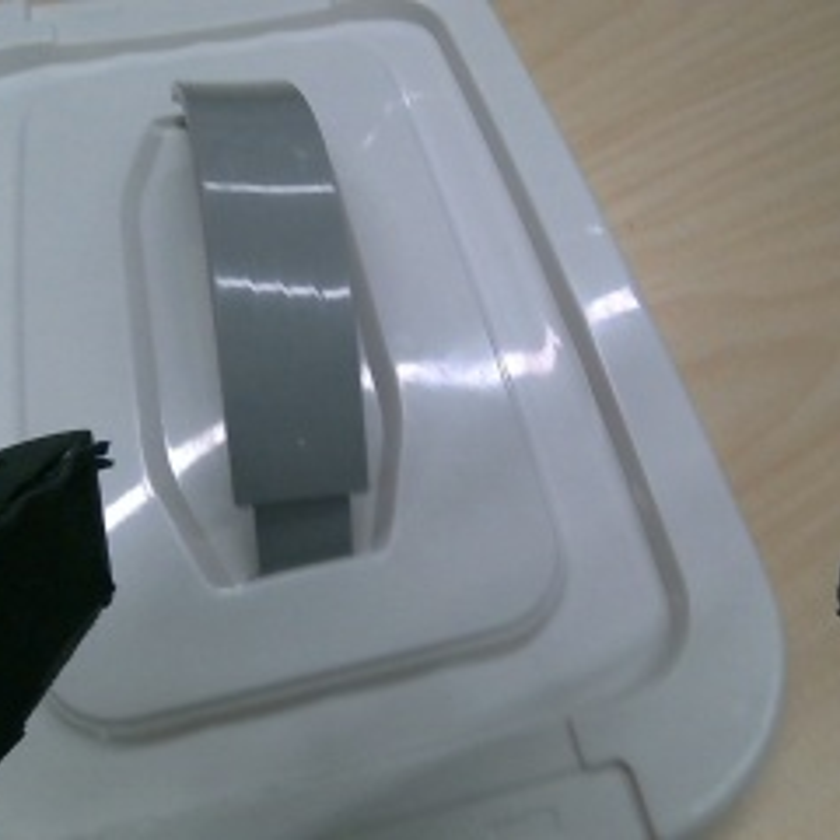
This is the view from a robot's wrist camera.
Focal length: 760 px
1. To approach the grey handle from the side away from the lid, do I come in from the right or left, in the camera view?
left
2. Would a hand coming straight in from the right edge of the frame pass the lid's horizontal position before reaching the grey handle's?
yes
